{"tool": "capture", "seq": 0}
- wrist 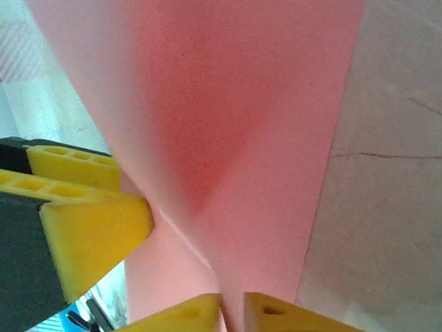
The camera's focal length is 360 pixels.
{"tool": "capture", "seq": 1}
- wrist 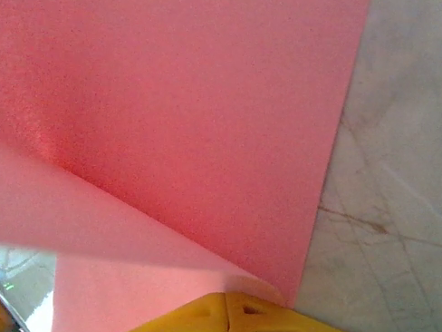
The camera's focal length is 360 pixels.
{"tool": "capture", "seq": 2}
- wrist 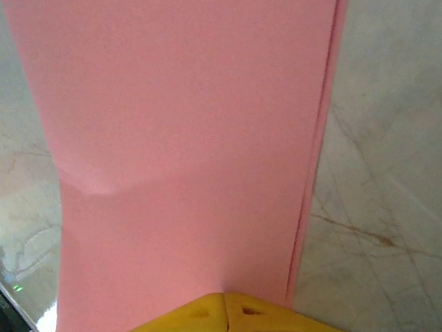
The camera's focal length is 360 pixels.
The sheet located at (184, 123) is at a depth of 7 cm.
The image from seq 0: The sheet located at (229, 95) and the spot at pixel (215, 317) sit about 6 cm from each other.
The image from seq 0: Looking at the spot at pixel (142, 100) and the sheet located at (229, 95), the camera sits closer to the sheet located at (229, 95).
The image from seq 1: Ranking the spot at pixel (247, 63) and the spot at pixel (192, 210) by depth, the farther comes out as the spot at pixel (192, 210).
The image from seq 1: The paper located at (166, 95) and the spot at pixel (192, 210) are 3 cm apart.
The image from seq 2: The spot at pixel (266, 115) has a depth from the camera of 5 cm.
